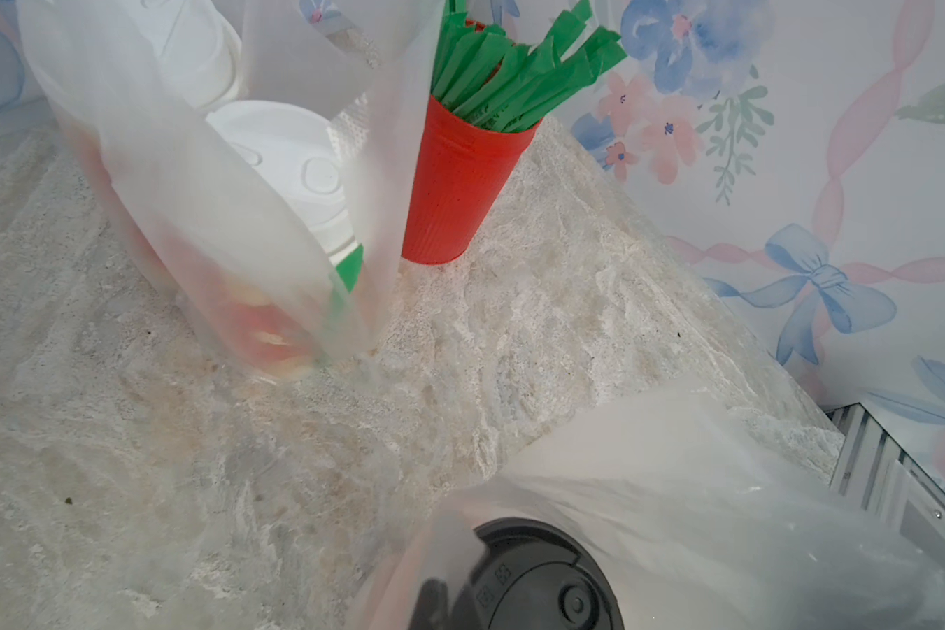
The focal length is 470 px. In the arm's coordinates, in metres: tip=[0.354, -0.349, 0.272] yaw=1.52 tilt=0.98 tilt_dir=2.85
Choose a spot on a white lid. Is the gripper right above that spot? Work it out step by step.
White lid: pixel (275, 133)
Spot straight below the gripper: (328, 592)
Gap right in the image ≈ -0.061 m
Gap up in the image ≈ 0.169 m
Image right, in the arm's axes = (cos(yaw), sin(yaw)) = (cos(1.52), sin(1.52)) = (0.051, 0.999)
Image up, in the arm's axes = (-sin(yaw), cos(yaw)) = (-0.999, 0.051)
Move = gap right × image right + gap up × image up = -0.061 × (0.051, 0.999) + 0.169 × (-0.999, 0.051) = (-0.172, -0.052) m
New position = tip + move = (0.354, -0.349) + (-0.172, -0.052) = (0.182, -0.401) m
Length of the move = √((-0.172)² + (-0.052)²) = 0.180 m
Lined up (within 0.02 m)? 0.180 ≥ 0.02, so no
